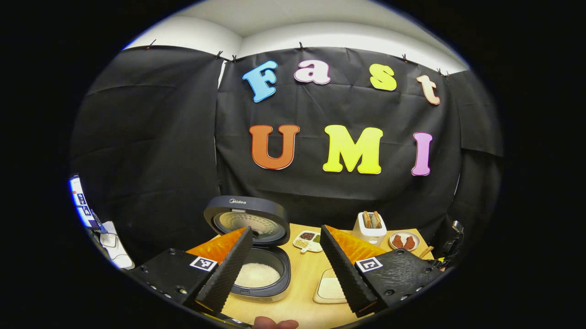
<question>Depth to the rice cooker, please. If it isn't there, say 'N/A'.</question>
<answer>0.336 metres</answer>
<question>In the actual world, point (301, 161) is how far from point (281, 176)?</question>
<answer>0.156 metres</answer>
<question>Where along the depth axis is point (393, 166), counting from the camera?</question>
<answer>0.673 metres</answer>
